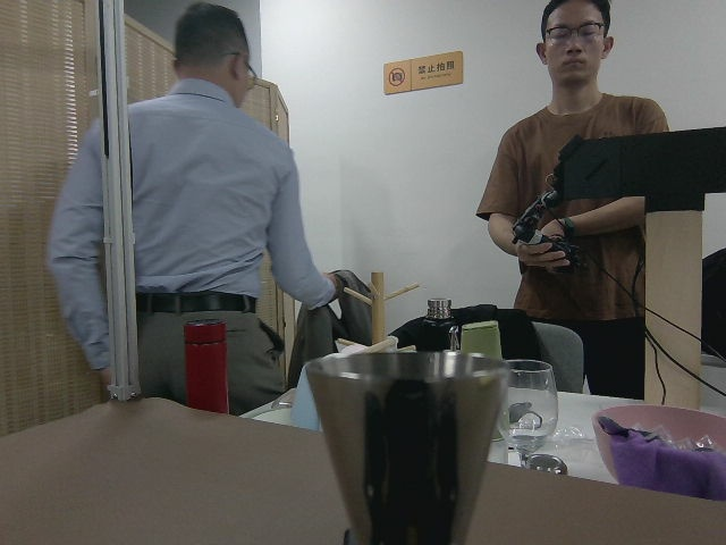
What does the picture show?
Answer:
Two men stand in a room behind a table holding a metal cup, a stemmed glass, a pink bowl and other items, with a sign on the white wall.
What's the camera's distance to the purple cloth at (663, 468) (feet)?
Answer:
2.0 ft.
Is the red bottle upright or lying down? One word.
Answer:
Upright
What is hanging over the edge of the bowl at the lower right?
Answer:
A purple cloth
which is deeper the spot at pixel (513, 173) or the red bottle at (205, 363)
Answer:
The spot at pixel (513, 173).
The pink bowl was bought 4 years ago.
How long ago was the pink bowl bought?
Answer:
4 years ago
